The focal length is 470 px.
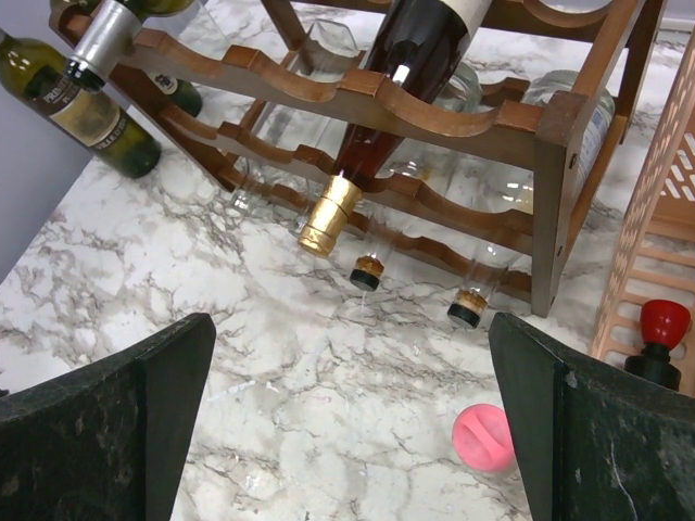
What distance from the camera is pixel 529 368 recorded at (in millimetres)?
113

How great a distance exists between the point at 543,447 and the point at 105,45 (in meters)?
0.41

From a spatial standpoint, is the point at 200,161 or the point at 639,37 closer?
the point at 639,37

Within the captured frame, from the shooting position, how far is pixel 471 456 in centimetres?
29.2

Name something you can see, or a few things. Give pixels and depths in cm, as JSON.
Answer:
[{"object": "rack", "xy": [426, 204], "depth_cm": 35.6}]

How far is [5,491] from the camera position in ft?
0.22

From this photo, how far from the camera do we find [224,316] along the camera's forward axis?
0.55 meters

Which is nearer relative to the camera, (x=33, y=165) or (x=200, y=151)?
(x=200, y=151)

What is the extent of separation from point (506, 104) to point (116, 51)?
31.0 centimetres

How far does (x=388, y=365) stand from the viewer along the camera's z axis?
18.23 inches

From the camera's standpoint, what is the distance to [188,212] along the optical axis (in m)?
0.64

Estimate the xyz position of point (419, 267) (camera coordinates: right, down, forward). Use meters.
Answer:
(0.076, 0.008, 0.494)

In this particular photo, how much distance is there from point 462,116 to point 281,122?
0.43m

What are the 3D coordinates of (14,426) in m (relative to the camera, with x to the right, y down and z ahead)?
(-0.047, 0.023, 0.068)

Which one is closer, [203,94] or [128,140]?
[128,140]

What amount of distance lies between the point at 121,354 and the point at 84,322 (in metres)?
0.59

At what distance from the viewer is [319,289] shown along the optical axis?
523 mm

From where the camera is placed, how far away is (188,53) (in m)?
0.36
